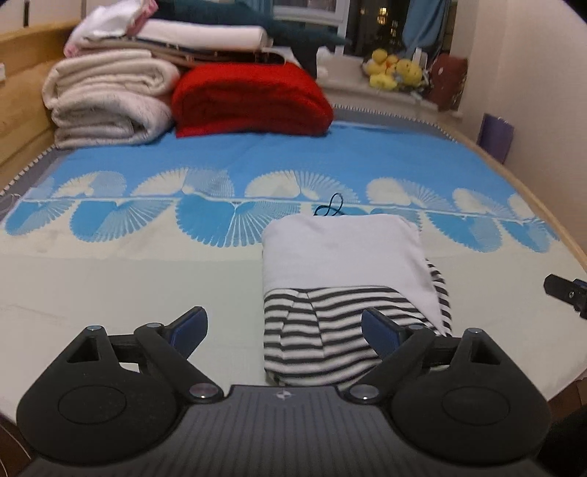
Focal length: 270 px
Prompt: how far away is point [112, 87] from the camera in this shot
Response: 743mm

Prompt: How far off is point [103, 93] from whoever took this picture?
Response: 728mm

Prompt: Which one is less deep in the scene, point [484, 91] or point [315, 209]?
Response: Point [315, 209]

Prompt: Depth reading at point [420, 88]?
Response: 1390mm

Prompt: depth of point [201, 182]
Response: 677mm

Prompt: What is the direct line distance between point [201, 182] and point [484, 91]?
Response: 1785mm

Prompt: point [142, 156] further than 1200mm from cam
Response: No

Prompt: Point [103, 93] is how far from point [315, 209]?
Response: 896mm

